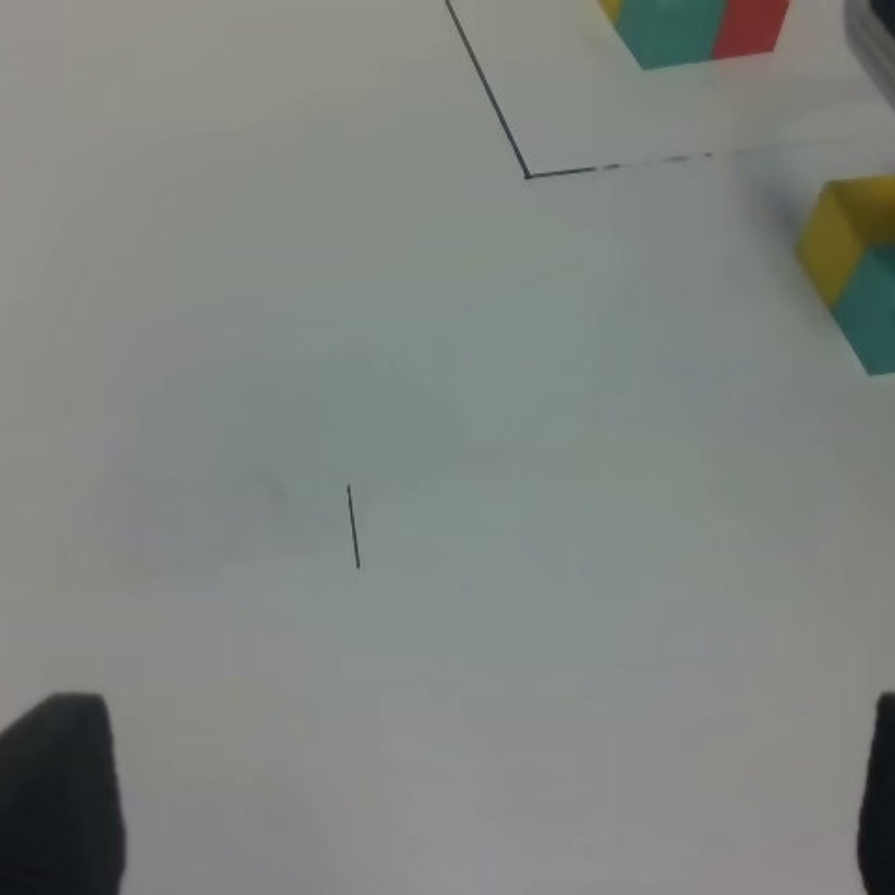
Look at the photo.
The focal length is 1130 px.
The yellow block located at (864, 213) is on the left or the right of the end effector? right
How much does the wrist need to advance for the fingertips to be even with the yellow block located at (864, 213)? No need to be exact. 38cm
